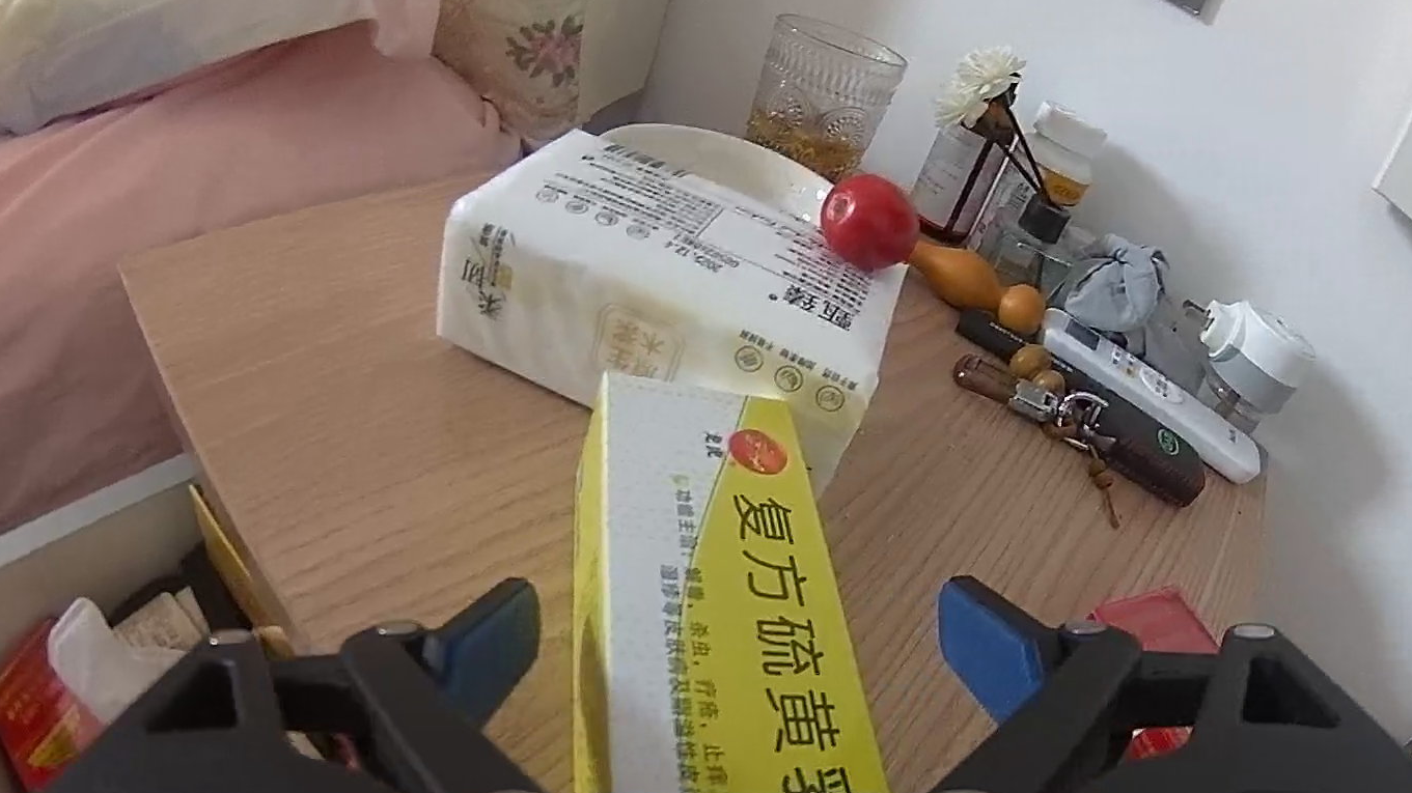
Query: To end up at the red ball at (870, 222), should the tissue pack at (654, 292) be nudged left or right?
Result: Right.
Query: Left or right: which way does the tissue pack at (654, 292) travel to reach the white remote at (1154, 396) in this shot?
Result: Right.
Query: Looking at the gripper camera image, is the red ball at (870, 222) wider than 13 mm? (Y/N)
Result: Y.
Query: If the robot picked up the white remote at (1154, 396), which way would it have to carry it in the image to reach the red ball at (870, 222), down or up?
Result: Up.
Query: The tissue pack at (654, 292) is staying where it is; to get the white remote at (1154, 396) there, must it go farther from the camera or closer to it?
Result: Closer.
